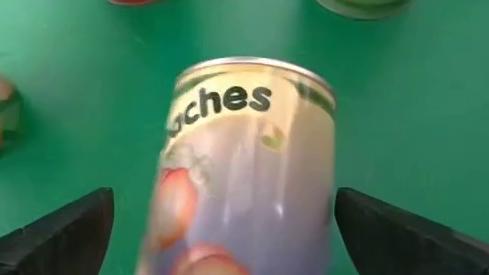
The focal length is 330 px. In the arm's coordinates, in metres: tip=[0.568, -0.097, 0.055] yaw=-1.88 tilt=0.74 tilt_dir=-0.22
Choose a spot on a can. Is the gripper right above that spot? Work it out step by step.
Can: at (244, 213)
Spot straight below the gripper: (226, 201)
Gap right in the image ≈ 0.004 m
Gap up in the image ≈ -0.007 m
Image right, in the arm's axes = (cos(yaw), sin(yaw)) = (cos(-1.88), sin(-1.88)) = (-0.304, -0.953)
Image up, in the arm's axes = (-sin(yaw), cos(yaw)) = (0.953, -0.304)
Move = gap right * image right + gap up * image up = 0.004 * (-0.304, -0.953) + (-0.007) * (0.953, -0.304) = (-0.008, -0.002) m
New position = tip + move = (0.568, -0.097) + (-0.008, -0.002) = (0.560, -0.099) m
Length of the move = sqrt((-0.008)^2 + (-0.002)^2) = 0.008 m
Lined up (within 0.02 m)? 0.008 < 0.02, so yes
